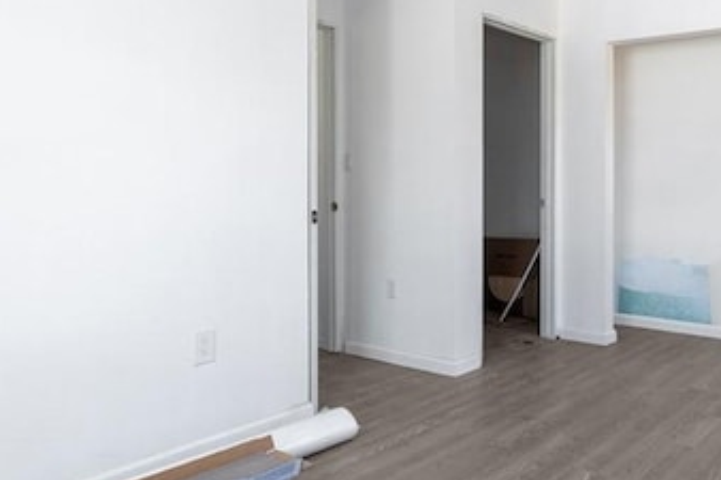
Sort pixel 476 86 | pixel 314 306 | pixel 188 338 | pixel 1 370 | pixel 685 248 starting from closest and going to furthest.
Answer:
pixel 1 370, pixel 188 338, pixel 314 306, pixel 476 86, pixel 685 248

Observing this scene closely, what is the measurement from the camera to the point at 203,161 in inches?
111

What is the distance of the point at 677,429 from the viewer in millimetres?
3161

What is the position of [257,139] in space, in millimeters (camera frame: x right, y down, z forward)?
(-441, -439, 2997)

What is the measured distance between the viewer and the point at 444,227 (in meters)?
4.04

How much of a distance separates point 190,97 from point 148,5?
0.38 metres

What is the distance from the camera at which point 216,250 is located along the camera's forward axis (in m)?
2.89

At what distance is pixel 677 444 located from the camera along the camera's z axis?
2.99m

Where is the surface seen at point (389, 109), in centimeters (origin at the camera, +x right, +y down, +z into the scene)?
(18, -81, 424)

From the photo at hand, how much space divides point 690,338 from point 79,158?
4200 mm

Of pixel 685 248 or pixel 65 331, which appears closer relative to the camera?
pixel 65 331

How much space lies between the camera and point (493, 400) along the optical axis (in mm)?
3644

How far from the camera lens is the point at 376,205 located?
4.37 m

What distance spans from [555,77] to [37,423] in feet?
12.8

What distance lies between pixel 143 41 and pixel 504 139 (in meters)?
4.06

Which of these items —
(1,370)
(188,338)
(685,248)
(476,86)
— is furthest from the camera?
(685,248)

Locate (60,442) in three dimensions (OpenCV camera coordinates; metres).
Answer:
(-1.01, 0.68, 2.51)

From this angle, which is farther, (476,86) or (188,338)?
(476,86)

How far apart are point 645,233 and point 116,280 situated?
13.0 feet

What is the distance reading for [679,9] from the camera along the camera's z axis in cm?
426

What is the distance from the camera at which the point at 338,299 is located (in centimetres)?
464

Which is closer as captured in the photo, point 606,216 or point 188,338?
point 188,338

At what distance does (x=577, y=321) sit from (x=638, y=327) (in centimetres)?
62
